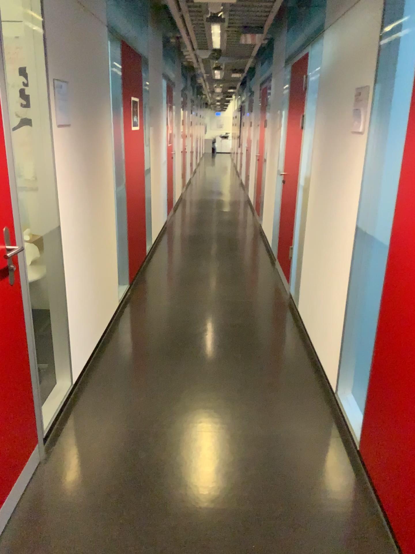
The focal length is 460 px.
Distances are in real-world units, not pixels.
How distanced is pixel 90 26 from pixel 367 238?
1976 millimetres

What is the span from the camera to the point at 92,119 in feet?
9.18

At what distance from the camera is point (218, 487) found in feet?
6.56

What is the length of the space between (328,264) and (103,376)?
5.17 feet

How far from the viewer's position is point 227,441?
228 centimetres

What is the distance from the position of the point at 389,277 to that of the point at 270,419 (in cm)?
106

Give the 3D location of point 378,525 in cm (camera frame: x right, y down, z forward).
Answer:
(68, 101, 180)

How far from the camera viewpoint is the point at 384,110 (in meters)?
2.13

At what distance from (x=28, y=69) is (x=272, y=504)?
81.0 inches

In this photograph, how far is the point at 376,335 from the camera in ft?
6.42

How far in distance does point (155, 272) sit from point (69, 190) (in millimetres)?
2480

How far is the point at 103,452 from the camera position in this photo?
2.18 metres

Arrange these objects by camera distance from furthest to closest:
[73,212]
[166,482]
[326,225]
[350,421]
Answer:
[326,225] > [73,212] > [350,421] > [166,482]

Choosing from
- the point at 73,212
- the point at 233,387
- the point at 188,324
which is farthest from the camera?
the point at 188,324

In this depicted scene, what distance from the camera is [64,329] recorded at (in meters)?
2.56

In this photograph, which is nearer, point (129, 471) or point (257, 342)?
point (129, 471)

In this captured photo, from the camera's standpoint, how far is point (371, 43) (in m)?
2.13

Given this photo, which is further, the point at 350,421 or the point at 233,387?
the point at 233,387

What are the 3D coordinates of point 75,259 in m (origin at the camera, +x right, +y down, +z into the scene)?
(-0.75, -0.06, 2.62)

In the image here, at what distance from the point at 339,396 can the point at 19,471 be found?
1.70 metres

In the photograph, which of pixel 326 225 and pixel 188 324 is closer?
pixel 326 225

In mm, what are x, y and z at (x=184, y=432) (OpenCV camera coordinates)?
(-117, 828, 2338)

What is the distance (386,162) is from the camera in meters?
2.15
